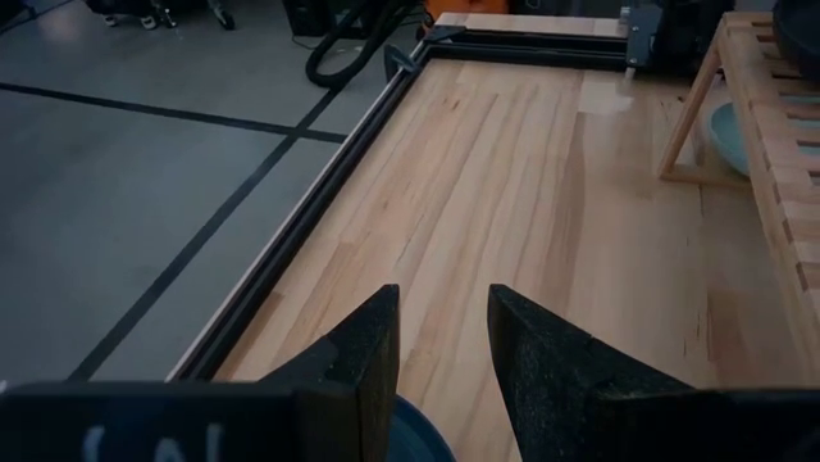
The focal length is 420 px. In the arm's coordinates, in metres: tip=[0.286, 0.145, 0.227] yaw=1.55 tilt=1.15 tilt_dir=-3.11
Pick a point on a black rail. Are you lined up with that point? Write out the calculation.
Black rail: pixel (308, 220)
Going straight down, the gripper lands: below the picture
Gap right in the picture ≈ -0.156 m
Gap up in the picture ≈ 0.282 m
Picture right, in the arm's axes = (cos(yaw), sin(yaw)) = (cos(1.55), sin(1.55)) = (0.021, 1.000)
Picture up, in the arm's axes = (-sin(yaw), cos(yaw)) = (-1.000, 0.021)
Move = gap right × picture right + gap up × picture up = -0.156 × (0.021, 1.000) + 0.282 × (-1.000, 0.021) = (-0.285, -0.150) m
Target = tip + move = (0.286, 0.145) + (-0.285, -0.150) = (0.001, -0.005) m
Length of the move = √((-0.285)² + (-0.150)²) = 0.322 m
Lined up (within 0.02 m)? 0.322 ≥ 0.02, so no
